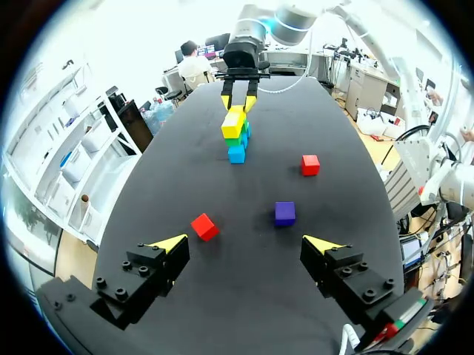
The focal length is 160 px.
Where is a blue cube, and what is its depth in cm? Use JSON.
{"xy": [235, 151], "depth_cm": 32.5}
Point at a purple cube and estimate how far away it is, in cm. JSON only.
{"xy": [285, 214], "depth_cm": 22.9}
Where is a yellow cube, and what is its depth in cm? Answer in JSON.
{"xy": [231, 127], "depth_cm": 28.9}
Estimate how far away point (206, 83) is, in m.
0.80
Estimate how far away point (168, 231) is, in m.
0.27
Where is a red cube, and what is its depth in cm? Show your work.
Location: (203, 225)
Opposite edges: (196, 218), (212, 237)
Apparent size = √((212 - 196)² + (237 - 218)²) = 25 px
Real size ≈ 4.0 cm
Depth = focal length · real size / apparent size = 160 · 4.0 / 25 = 25.6 cm
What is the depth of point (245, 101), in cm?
32.6
